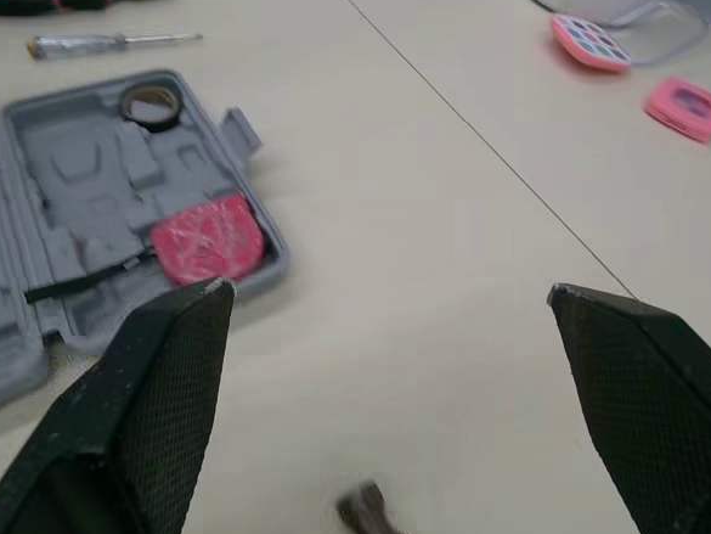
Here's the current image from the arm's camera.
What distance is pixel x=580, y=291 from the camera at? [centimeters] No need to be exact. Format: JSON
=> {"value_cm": 9}
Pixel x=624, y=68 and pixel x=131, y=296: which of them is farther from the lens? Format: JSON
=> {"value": "pixel x=624, y=68"}
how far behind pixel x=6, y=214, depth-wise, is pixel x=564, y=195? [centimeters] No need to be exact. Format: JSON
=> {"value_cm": 8}
